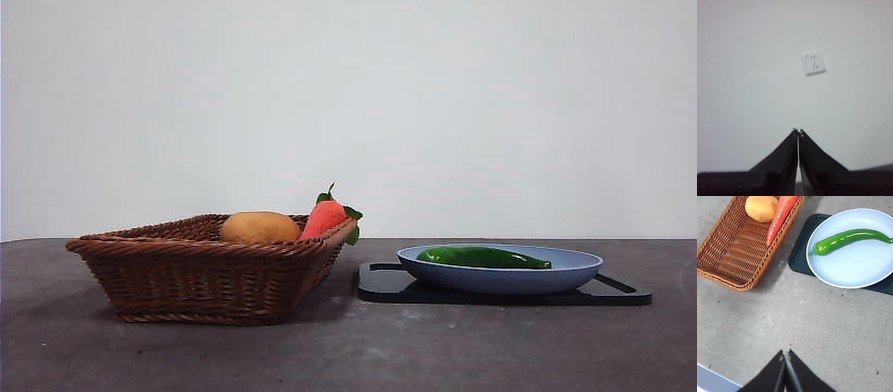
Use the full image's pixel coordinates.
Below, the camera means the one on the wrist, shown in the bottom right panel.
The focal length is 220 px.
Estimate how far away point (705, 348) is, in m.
0.517
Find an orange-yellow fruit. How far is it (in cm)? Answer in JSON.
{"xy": [760, 207], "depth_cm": 53.3}
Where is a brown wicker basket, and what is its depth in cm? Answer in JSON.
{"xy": [730, 254], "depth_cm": 57.9}
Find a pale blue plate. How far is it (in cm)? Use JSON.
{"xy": [855, 269], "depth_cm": 46.9}
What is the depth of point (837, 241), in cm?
47.6
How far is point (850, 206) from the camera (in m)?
0.542
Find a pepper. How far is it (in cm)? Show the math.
Pixel: (851, 238)
Edges: (814, 246), (884, 234)
Span in the image = √((884 - 814)² + (246 - 234)²) = 71 px
Physical span ≈ 14.4 cm
Depth = focal length · physical span / span in the image = 220 · 14.4 / 71 = 44.6 cm
